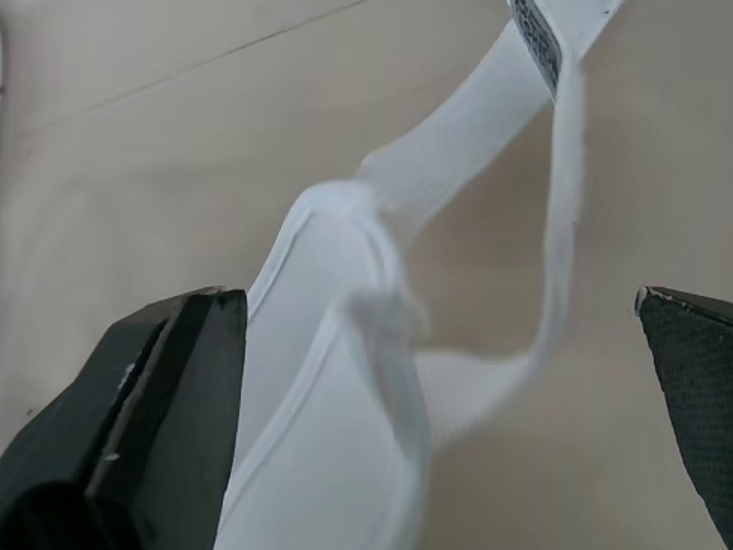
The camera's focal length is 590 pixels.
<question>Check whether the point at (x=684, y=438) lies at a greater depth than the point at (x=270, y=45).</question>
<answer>no</answer>
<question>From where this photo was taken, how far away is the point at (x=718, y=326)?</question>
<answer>Measured from the camera, the point at (x=718, y=326) is 77 mm away.</answer>
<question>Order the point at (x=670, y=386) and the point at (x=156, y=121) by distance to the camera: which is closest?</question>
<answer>Looking at the point at (x=670, y=386) and the point at (x=156, y=121), the camera sits closer to the point at (x=670, y=386).</answer>
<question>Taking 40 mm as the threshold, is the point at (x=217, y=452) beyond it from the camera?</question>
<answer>yes</answer>
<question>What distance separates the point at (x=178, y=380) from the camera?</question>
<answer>Along the camera's viewing axis, the point at (x=178, y=380) is 67 mm out.</answer>
